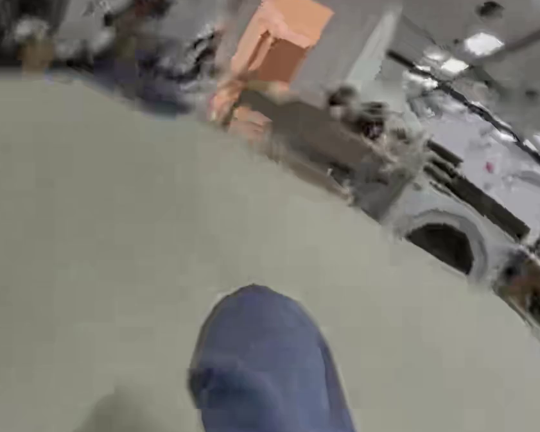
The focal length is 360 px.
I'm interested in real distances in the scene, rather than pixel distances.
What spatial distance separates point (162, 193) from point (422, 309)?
0.529m

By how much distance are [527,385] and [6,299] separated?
74.9cm

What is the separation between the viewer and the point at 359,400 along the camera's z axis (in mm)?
316

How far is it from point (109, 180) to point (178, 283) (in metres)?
0.315

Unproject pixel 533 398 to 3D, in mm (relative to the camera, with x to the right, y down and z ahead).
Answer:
(436, 278, 441)

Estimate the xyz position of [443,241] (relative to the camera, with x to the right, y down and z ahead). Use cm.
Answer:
(74.6, 8.9, 146.5)

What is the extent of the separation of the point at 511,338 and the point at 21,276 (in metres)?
0.906

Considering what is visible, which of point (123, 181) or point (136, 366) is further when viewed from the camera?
point (123, 181)

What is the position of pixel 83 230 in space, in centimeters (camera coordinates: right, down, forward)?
(-23.3, 1.1, 42.3)

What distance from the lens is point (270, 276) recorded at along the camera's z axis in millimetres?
505

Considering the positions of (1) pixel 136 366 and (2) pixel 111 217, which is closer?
(1) pixel 136 366

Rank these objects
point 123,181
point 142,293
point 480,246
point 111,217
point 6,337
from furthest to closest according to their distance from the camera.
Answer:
point 480,246 → point 123,181 → point 111,217 → point 142,293 → point 6,337

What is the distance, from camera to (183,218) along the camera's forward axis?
584 mm

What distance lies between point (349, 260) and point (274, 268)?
0.799 ft

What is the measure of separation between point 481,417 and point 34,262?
0.544 meters

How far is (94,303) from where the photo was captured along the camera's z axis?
0.310 metres

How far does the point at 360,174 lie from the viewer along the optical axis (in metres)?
1.549

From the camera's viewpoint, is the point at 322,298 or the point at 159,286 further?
the point at 322,298

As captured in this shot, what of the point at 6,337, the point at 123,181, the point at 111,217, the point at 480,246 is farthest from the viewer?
the point at 480,246

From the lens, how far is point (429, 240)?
1.480 m

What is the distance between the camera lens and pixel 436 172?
4.598ft

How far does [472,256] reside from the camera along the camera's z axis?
1.428 metres

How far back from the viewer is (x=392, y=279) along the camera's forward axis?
727 mm
